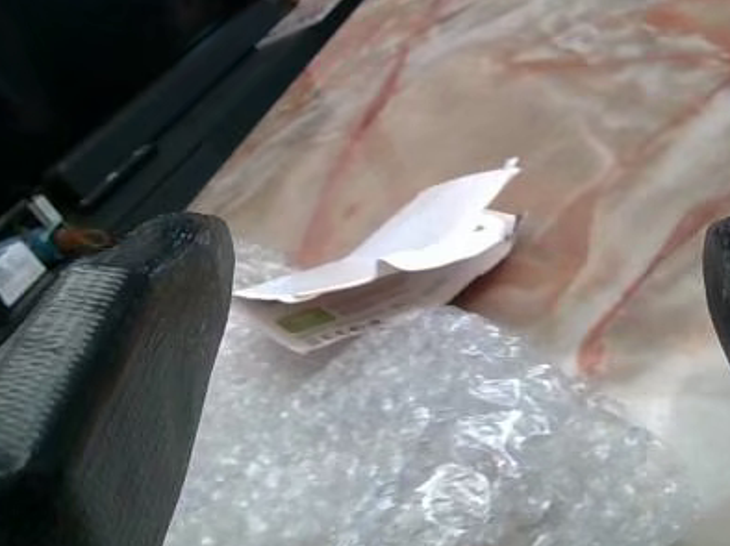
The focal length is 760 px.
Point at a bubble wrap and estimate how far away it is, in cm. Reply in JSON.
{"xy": [419, 471], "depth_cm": 17.4}
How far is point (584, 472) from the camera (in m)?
0.163
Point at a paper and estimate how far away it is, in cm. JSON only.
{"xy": [443, 239], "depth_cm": 27.1}
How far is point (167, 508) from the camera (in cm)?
7.8
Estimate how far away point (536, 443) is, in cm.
16.3
